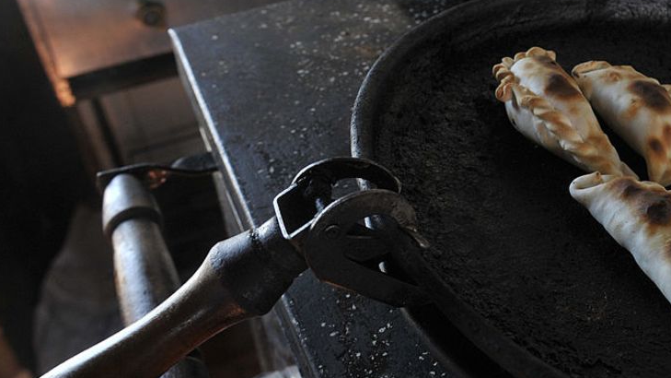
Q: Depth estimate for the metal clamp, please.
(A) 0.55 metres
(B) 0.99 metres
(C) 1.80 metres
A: A
